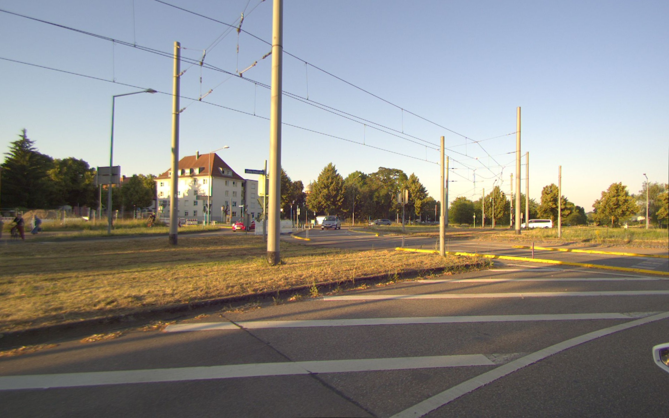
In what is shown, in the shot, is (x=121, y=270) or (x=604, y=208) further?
(x=604, y=208)

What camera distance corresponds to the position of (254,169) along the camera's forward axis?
1729 centimetres

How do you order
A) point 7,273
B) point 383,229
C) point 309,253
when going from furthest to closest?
point 383,229 → point 309,253 → point 7,273

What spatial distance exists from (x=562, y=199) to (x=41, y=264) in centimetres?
9175

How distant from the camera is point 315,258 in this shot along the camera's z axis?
9383mm

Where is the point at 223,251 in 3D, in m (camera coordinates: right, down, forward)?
(-3.95, 1.33, 11.99)

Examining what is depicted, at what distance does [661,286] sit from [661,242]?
11939mm

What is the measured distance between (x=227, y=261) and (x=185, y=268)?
1425 mm

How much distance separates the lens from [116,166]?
24.0m

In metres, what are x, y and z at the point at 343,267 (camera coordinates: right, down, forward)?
(0.13, 1.13, 7.19)

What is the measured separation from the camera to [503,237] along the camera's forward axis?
61.9 feet

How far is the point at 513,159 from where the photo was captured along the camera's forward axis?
78.3ft

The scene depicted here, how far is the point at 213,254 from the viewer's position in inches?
437

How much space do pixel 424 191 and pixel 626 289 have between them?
72.2 metres

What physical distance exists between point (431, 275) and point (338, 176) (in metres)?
61.4

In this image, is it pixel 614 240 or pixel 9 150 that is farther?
pixel 9 150

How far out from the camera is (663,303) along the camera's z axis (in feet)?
18.7

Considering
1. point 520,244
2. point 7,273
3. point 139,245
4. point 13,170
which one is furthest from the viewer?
point 13,170

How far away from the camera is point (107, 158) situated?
2389 cm

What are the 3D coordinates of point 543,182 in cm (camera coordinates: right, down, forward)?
(4436, -596, 7395)

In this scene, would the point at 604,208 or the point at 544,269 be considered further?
the point at 604,208

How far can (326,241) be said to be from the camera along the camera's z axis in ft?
54.6

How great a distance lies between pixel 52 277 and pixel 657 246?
21.2 metres
